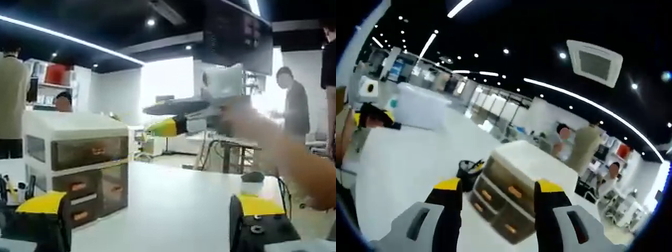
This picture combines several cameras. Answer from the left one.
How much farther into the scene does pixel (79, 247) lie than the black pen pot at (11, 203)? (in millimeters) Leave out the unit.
52

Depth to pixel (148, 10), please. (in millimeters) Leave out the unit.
3306

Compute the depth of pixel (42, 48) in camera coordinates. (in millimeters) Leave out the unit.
4326

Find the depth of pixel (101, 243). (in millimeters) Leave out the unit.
349

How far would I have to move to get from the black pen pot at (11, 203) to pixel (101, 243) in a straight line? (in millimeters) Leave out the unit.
184

